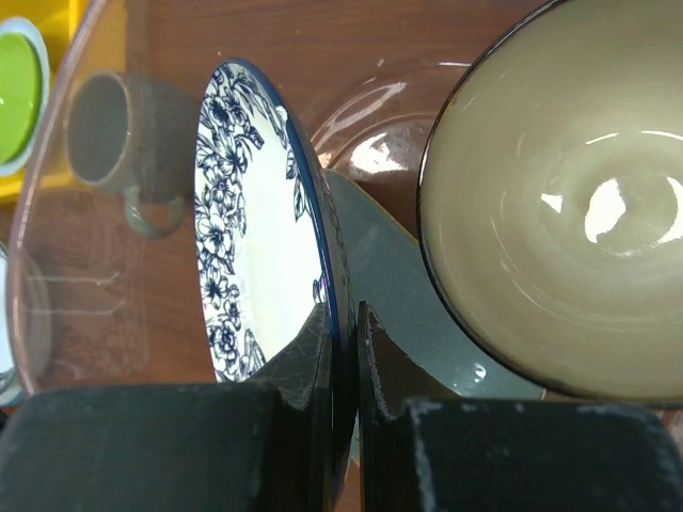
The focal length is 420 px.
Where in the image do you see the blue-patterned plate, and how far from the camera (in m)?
(251, 235), 0.233 m

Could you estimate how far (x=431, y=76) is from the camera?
0.931ft

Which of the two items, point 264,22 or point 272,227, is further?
point 264,22

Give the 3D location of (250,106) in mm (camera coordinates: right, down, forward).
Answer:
(-43, -68, 182)

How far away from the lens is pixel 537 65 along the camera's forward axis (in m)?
0.145

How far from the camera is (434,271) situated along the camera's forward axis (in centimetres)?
15.8

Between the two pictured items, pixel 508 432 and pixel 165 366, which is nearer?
pixel 508 432

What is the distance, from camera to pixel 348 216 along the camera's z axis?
0.953 ft

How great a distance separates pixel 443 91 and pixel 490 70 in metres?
0.137

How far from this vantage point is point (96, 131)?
11.48 inches

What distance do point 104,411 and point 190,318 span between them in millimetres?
387

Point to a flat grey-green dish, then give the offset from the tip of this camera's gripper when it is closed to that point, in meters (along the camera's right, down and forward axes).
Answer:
[406, 299], offset (0.038, 0.006, 0.126)

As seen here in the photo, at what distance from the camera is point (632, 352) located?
0.133 meters

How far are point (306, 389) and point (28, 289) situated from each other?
0.244m

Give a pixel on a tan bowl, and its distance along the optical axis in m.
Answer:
(566, 203), 0.168 m

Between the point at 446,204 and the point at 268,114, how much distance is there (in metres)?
0.080

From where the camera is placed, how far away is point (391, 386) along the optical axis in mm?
76

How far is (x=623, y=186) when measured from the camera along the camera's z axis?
0.162m

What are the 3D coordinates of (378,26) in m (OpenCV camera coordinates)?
(0.021, -0.173, 0.305)

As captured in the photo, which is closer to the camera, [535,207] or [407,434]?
[407,434]
